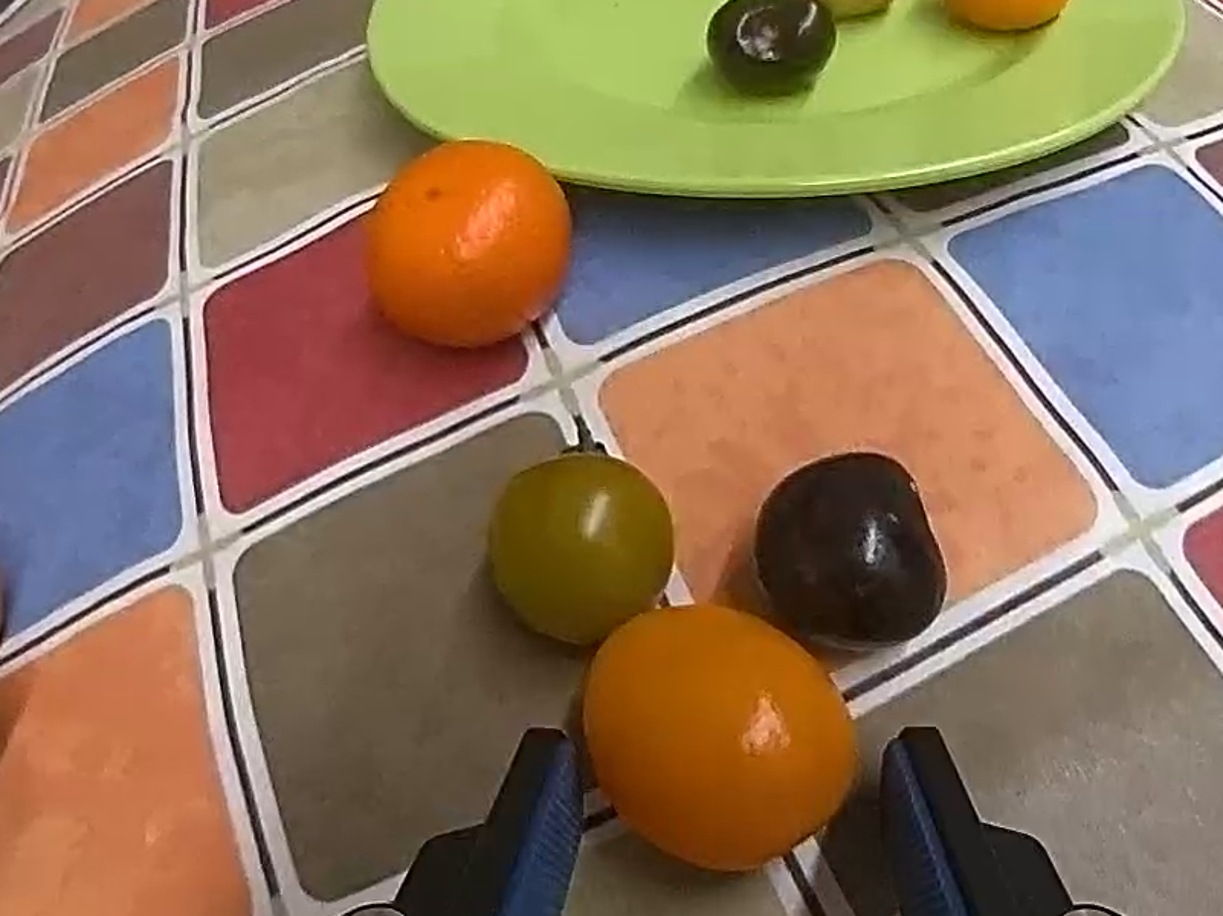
When the green fruit at (x=584, y=525) is moved to the dark fruit at (x=848, y=559), does it go right or left in the photo?
Answer:
right
The green plate at (x=542, y=22) doesn't move, so does the dark fruit at (x=848, y=559) have to travel farther from the camera or closer to the camera to get to it?
Answer:
farther
which way does the green plate at (x=542, y=22) need to move to get to the dark fruit at (x=848, y=559)? left or right?
Answer:
right
